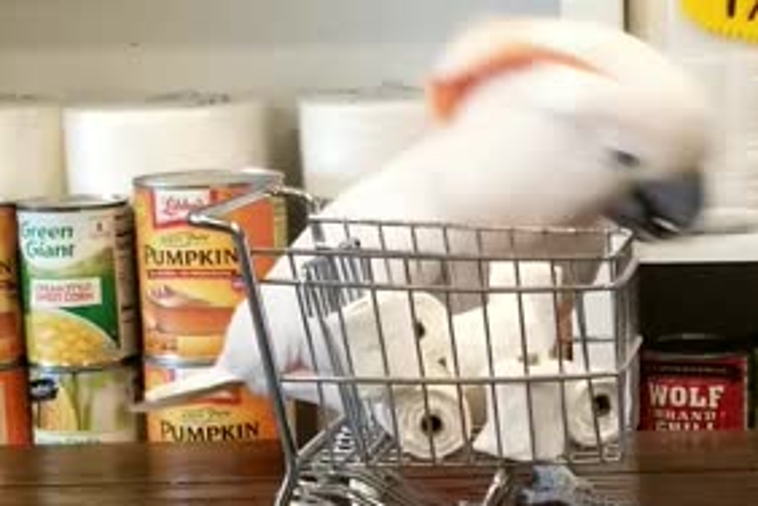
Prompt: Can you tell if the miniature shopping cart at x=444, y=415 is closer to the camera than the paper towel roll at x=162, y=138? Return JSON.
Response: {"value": true}

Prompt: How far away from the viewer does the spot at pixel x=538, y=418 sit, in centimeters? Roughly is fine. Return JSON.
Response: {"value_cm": 146}

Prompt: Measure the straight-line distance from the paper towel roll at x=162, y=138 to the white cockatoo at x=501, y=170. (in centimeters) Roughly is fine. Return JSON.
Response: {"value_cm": 59}

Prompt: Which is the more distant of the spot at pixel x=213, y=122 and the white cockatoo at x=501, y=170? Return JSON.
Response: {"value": "spot at pixel x=213, y=122"}

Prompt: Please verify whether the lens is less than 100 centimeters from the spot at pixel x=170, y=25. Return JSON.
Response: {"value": false}

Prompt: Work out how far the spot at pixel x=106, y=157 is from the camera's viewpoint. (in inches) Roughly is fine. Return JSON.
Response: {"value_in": 81}

